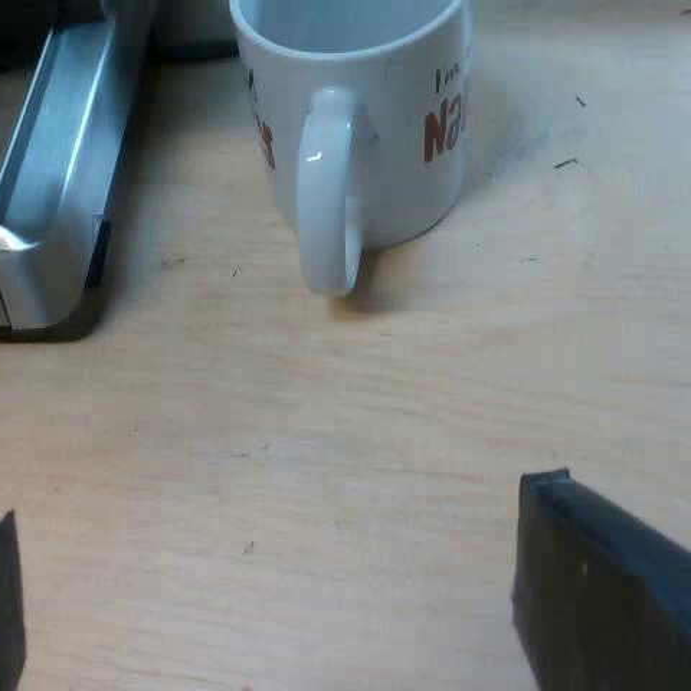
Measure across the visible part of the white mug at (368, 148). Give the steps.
True size ≈ 7.8 cm
Edge pixels: (261, 148), (465, 148)
Apparent size = 465 - 261 = 204 px
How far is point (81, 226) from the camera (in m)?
0.340
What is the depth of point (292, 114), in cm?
30.0
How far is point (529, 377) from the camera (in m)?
0.311
